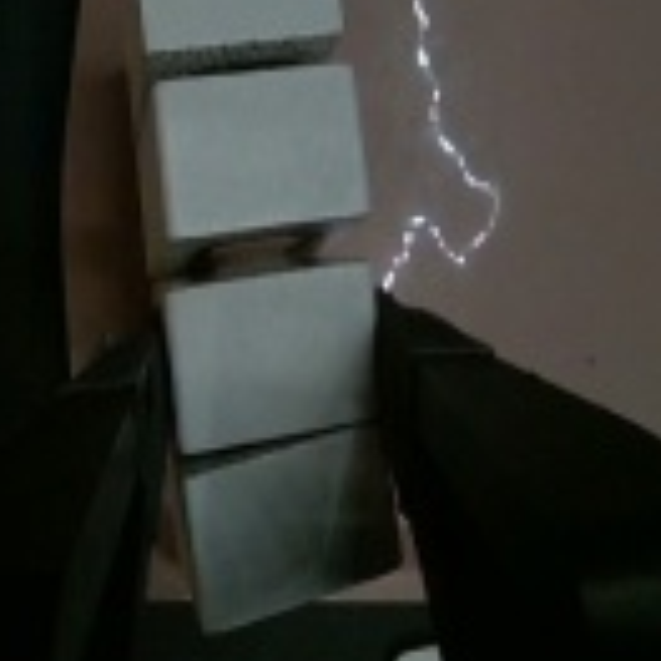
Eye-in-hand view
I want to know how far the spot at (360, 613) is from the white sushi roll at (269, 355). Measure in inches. They're about 4.2 inches apart.
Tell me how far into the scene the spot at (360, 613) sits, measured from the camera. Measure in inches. The depth is 8.6 inches.
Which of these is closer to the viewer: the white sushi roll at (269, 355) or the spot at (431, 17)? Looks like the white sushi roll at (269, 355).
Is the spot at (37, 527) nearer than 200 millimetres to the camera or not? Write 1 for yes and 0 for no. 1
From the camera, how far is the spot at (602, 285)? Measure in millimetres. Maybe 233 millimetres.
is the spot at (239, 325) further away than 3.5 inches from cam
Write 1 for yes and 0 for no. 1
